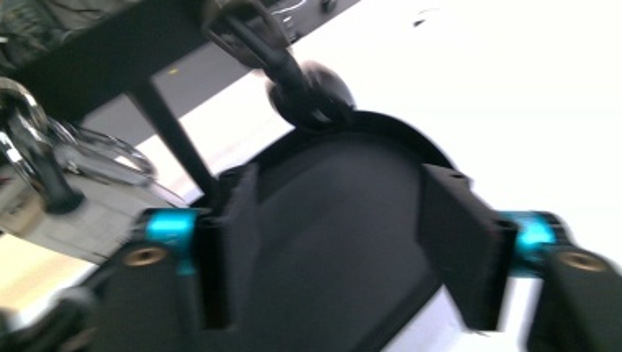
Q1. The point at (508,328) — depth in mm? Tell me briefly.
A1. Around 235 millimetres.

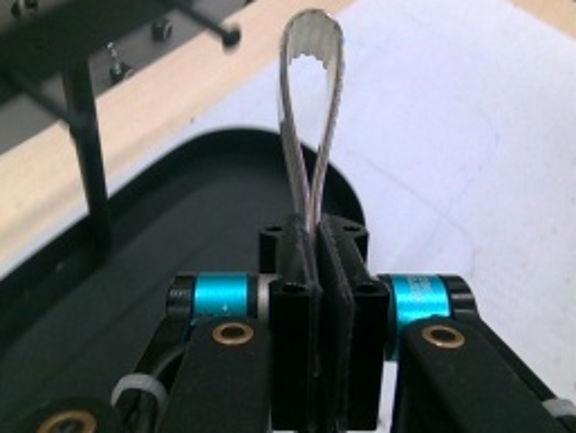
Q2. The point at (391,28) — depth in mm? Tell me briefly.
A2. Around 509 millimetres.

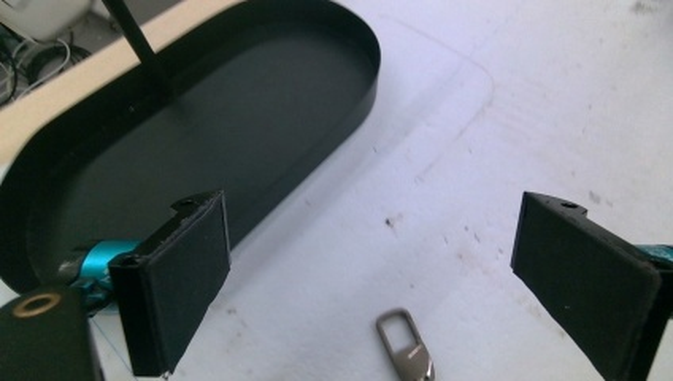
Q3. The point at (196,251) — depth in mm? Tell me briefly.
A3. Around 79 millimetres.

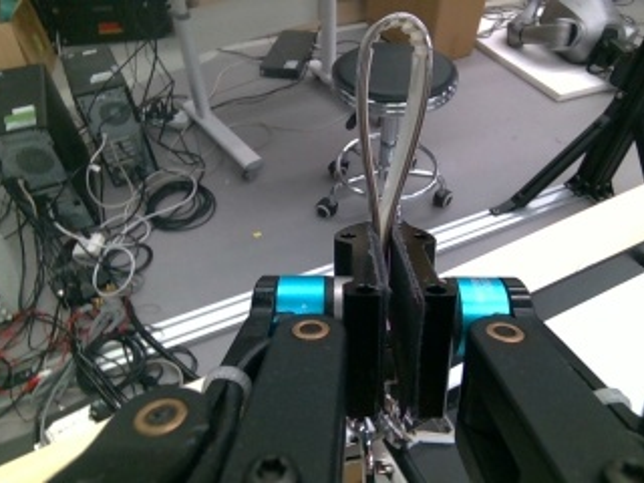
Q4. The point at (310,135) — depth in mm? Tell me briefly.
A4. Around 1734 millimetres.

